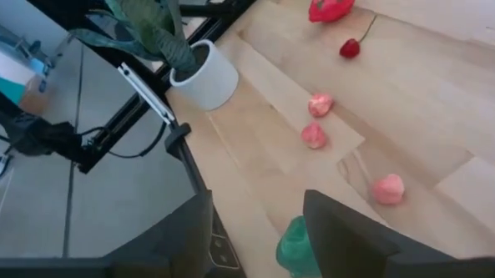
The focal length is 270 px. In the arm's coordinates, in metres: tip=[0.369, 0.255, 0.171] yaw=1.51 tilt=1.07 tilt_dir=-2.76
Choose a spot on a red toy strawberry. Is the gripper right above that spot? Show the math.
Red toy strawberry: pixel (351, 49)
Going straight down, the gripper lands at: (379, 261)
Offset right in the image ≈ 0.032 m (measured in the arm's xy plane; from this camera angle, the point appears left of the landing spot)
Offset up in the image ≈ 0.247 m
Image right, in the arm's axes = (cos(yaw), sin(yaw)) = (cos(1.51), sin(1.51)) = (0.061, 0.998)
Image up, in the arm's axes = (-sin(yaw), cos(yaw)) = (-0.998, 0.061)
Move = offset right × image right + offset up × image up = 0.032 × (0.061, 0.998) + 0.247 × (-0.998, 0.061) = (-0.245, 0.047) m
Goal = tip + move = (0.369, 0.255) + (-0.245, 0.047) = (0.124, 0.302) m
Distance to move = √((-0.245)² + 0.047²) = 0.249 m
Lined up (within 0.02 m)? 0.249 ≥ 0.02, so no
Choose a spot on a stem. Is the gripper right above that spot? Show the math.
Stem: pixel (364, 37)
Going straight down, the gripper lands at: (379, 261)
Offset right in the image ≈ 0.051 m (measured in the arm's xy plane; from this camera angle, the point appears left of the landing spot)
Offset up in the image ≈ 0.270 m
Image right, in the arm's axes = (cos(yaw), sin(yaw)) = (cos(1.51), sin(1.51)) = (0.061, 0.998)
Image up, in the arm's axes = (-sin(yaw), cos(yaw)) = (-0.998, 0.061)
Move = offset right × image right + offset up × image up = 0.051 × (0.061, 0.998) + 0.270 × (-0.998, 0.061) = (-0.266, 0.067) m
Goal = tip + move = (0.369, 0.255) + (-0.266, 0.067) = (0.103, 0.322) m
Distance to move = √((-0.266)² + 0.067²) = 0.274 m
Lined up (within 0.02 m)? 0.274 ≥ 0.02, so no
